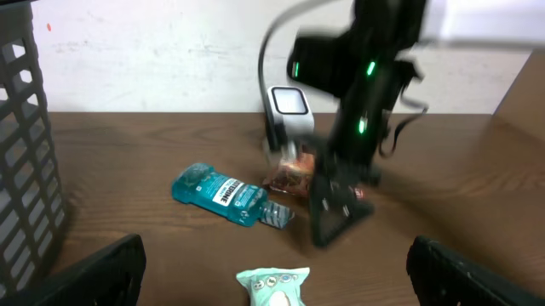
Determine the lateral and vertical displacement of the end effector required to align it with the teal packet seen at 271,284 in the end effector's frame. The gripper should go 0.3 centimeters left and 19.0 centimeters down.
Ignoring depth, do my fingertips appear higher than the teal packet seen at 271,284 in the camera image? Yes.
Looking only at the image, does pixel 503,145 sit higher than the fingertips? Yes.
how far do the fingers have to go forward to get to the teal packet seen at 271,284 Roughly 13.7 centimeters ahead of the tips.
